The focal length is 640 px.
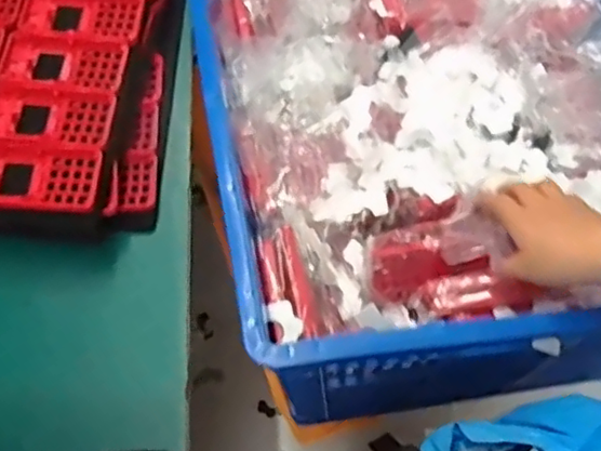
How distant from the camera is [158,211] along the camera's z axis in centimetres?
65.3

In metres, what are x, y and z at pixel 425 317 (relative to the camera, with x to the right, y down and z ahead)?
(0.124, 0.092, 0.636)

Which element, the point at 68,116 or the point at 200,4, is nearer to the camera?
the point at 68,116

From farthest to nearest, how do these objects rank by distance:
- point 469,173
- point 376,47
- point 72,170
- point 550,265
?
1. point 376,47
2. point 469,173
3. point 72,170
4. point 550,265

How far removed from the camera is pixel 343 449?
1293mm

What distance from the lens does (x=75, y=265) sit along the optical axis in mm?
636

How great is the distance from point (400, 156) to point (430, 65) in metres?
0.119

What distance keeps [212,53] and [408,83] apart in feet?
0.728

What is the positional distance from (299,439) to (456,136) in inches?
31.67

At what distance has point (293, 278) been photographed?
2.108ft

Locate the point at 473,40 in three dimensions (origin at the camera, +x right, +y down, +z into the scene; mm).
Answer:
(201, -214, 743)

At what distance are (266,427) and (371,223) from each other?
698mm

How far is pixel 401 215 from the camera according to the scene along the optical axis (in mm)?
683

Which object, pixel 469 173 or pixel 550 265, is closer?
pixel 550 265

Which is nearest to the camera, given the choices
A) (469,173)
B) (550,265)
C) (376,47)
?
(550,265)

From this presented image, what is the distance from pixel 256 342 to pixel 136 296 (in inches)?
6.46

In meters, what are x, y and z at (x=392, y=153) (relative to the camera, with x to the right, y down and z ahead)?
(0.101, -0.079, 0.702)

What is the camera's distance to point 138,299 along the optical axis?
639 millimetres

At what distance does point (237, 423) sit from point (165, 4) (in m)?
0.804

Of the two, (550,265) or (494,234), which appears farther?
(494,234)

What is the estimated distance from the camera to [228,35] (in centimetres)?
79.4

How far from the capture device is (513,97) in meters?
0.730

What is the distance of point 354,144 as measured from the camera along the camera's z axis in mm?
715
